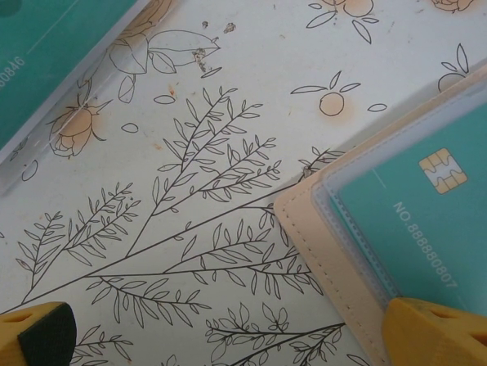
tool tip to the teal credit card near (422, 205) along axis: 0.015 m
wrist cam up-down from the tool axis to the teal credit card near (422, 205): 0.029 m up
the teal credit card near (422, 205) left-right relation to gripper: right
